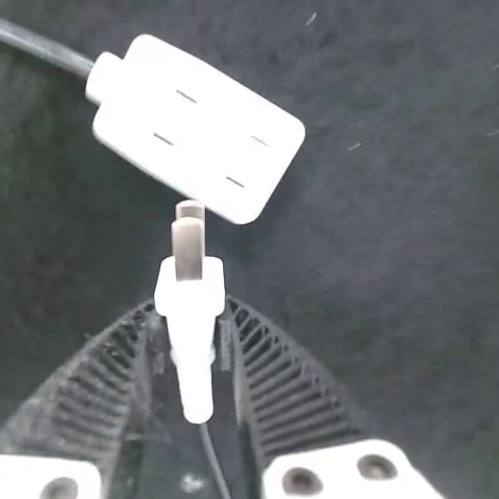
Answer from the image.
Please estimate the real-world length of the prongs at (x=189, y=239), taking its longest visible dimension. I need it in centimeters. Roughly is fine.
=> About 2 cm.
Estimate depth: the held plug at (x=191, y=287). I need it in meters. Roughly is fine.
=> Somewhere near 0.11 m.
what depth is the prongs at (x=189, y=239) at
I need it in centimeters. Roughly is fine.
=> 11 cm, roughly.
